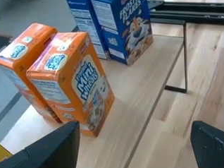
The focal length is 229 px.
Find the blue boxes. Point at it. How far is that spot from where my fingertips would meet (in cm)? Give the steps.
Where the fingertips would meet: at (138, 132), depth ≈ 11.0 cm
Blue boxes: at (110, 12), depth ≈ 30.6 cm
Forward = object depth - fingertip depth = 30.6 - 11.0 = 19.6 cm
Right of the fingertips ≈ -2.0 cm
Down from the fingertips ≈ -12.6 cm
Straight-line distance = sqrt(forward^2 + right^2 + down^2) = sqrt(19.6^2 + (-2.0)^2 + (-12.6)^2) = 23.4 cm
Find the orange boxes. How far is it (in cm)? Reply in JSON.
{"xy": [63, 79], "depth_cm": 23.2}
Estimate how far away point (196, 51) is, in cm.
57.4
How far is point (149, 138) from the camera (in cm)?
45.2
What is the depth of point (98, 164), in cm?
28.1
